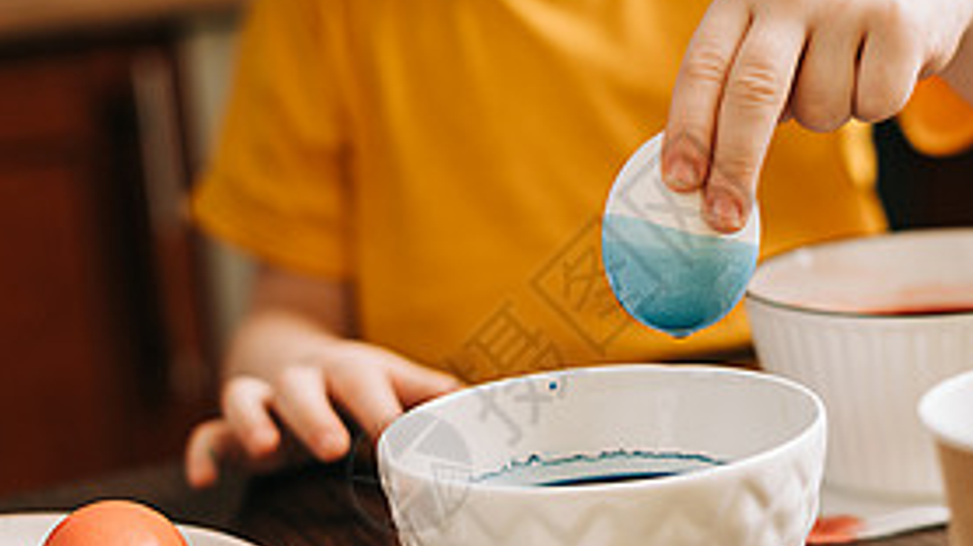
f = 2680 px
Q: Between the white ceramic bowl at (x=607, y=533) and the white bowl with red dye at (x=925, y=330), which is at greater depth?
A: The white bowl with red dye is deeper.
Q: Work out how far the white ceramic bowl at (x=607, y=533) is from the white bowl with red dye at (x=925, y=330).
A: Just about 0.191 meters.
